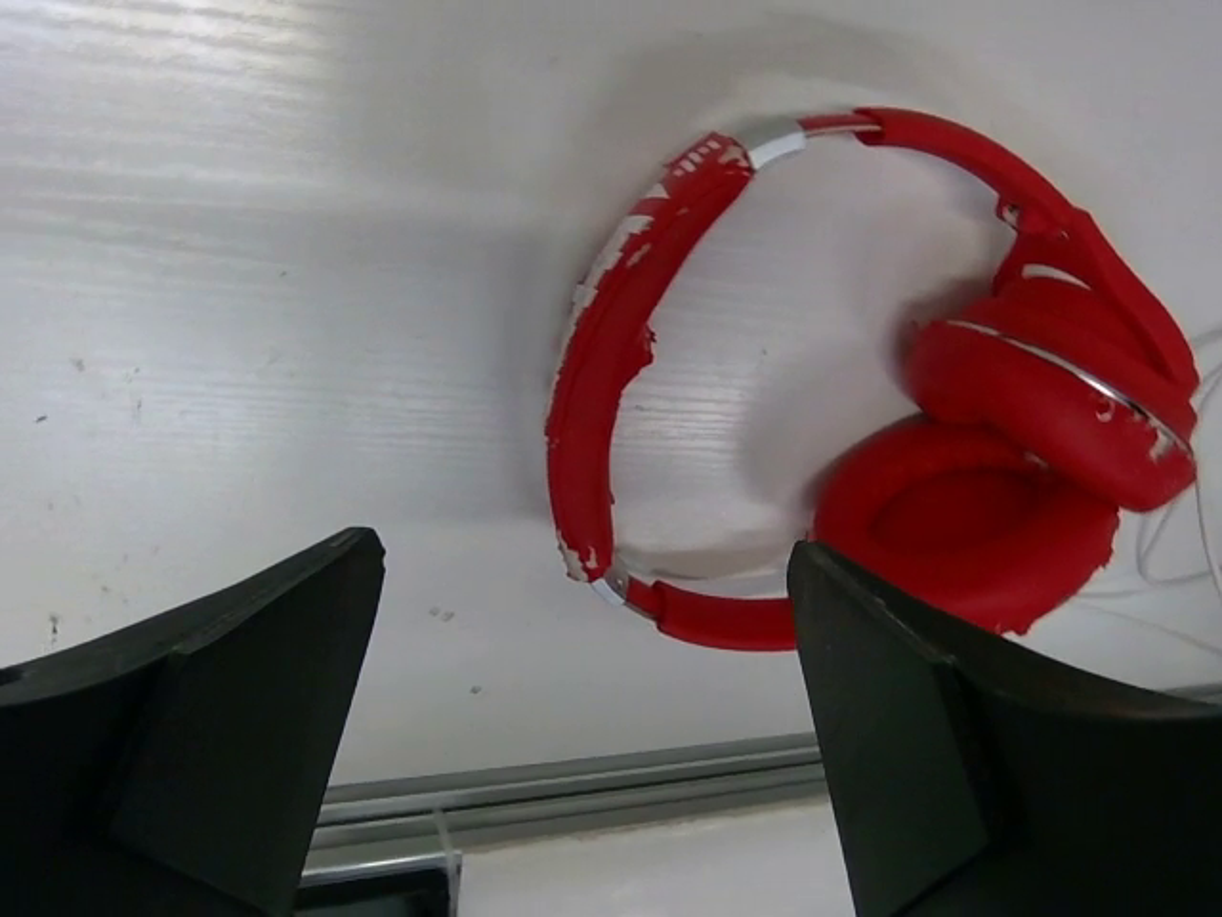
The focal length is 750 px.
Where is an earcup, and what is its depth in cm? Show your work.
Position in the image: (940, 507)
Edges: (850, 452), (1078, 588)
Apparent size = √((1078 - 850)² + (588 - 452)²) = 265 px
True size ≈ 8.2 cm
Distance = focal length · true size / apparent size = 750 · 8.2 / 265 = 23.2 cm
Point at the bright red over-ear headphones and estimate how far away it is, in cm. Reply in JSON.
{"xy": [982, 505], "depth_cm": 24.4}
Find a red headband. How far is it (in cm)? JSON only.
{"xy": [621, 291], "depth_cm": 19.5}
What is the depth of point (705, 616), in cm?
26.4
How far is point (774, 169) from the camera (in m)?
0.220
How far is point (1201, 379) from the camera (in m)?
0.310
